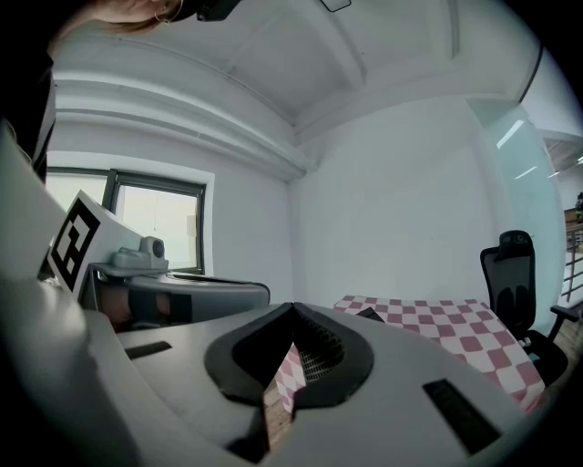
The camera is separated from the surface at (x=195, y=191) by 1.21 meters.
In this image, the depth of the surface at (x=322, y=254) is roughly 1.54 meters.
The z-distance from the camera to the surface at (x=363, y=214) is 1.25 meters.
